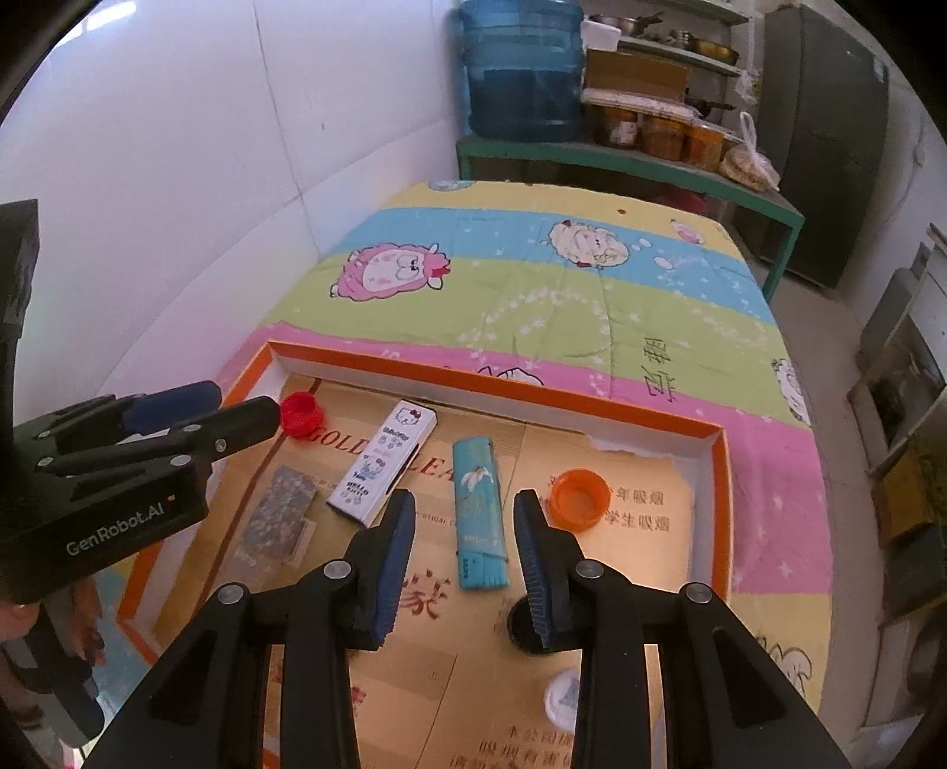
Edge to edge, how wide is the teal lighter? (Unit: millimetres) Roughly is fine.
22
what is distance of the teal lighter to the camera
(Unit: millimetres) Roughly is fine.
155
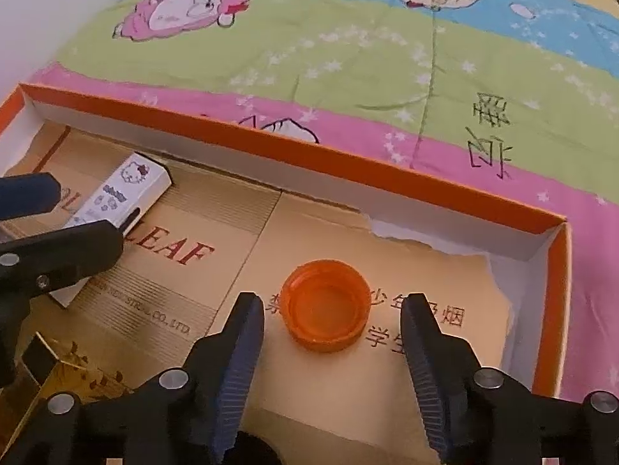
Edge to edge, how wide is the orange cap? (Unit: millimetres) Roughly is fine.
30
what is distance of the orange cap to the camera
(Unit: millimetres) Roughly is fine.
135
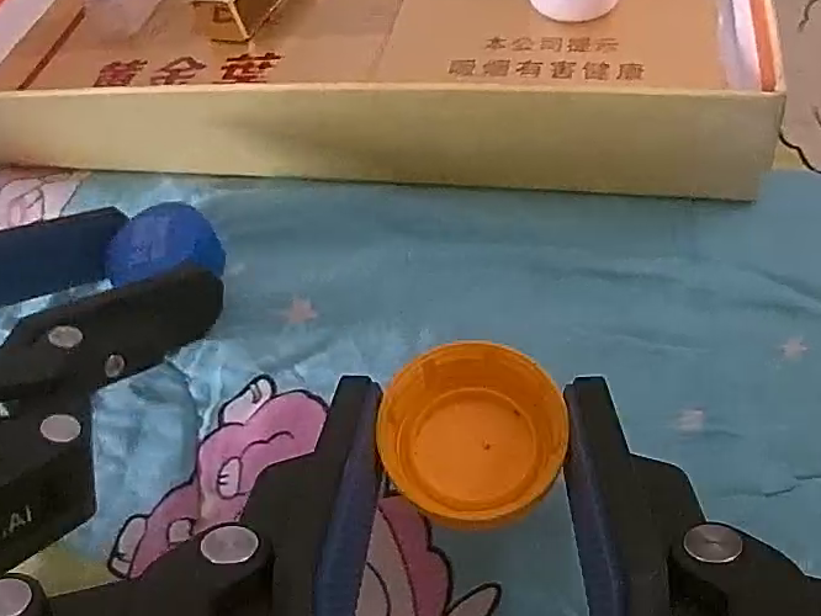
Edge to edge, how wide is the orange bottle cap at [475, 423]? (Unit: millimetres) Roughly is fine.
29
what is distance of the shallow orange-rimmed box to the camera
(Unit: millimetres) Roughly is fine.
175
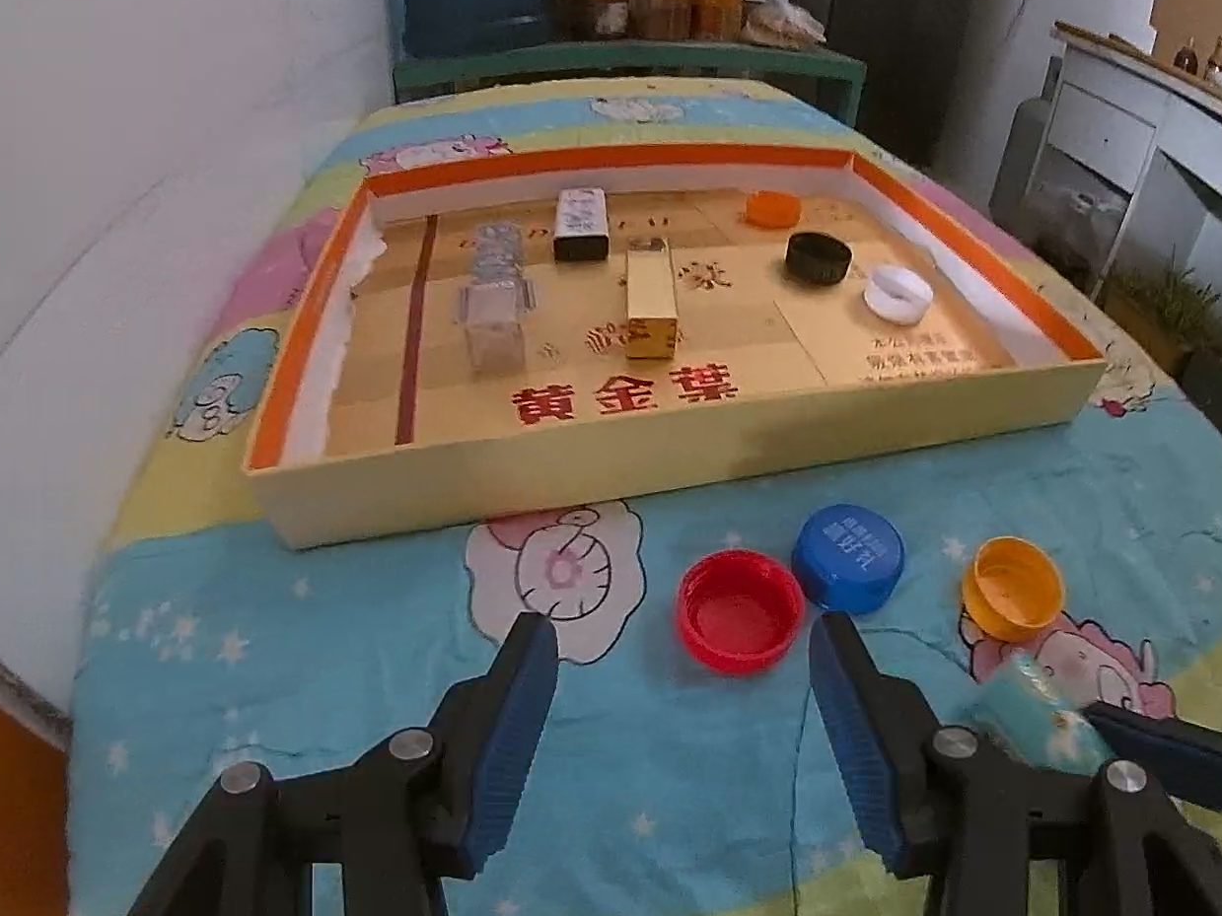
Edge to edge, how wide is the red cap? (Unit: millimetres) Roughly is fine.
31
what is distance of the red cap to the camera
(Unit: millimetres) Roughly is fine.
152
